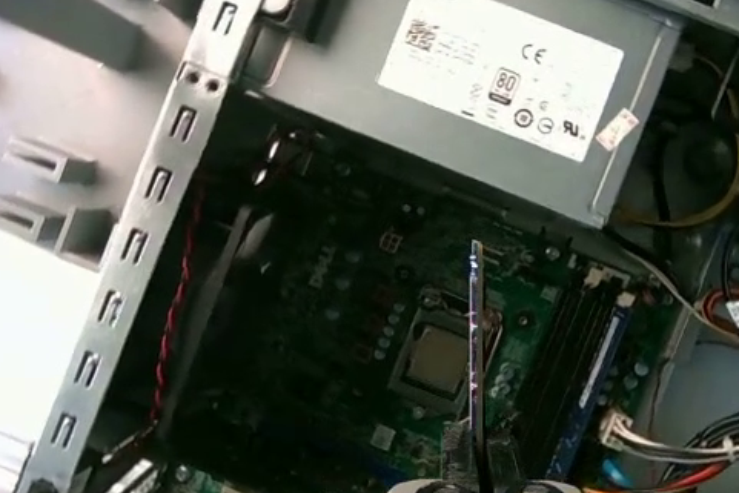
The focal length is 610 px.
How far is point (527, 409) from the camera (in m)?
0.354
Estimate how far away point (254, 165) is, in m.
0.293
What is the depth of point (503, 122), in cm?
21.6
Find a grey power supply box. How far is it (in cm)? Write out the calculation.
Location: (481, 60)
Edges: (338, 3), (639, 123)
Span in pixels = √((639 - 338)² + (123 - 3)²) = 324 px
Real span ≈ 11.5 cm
Depth = focal length · real span / span in pixels = 610 · 11.5 / 324 = 21.7 cm
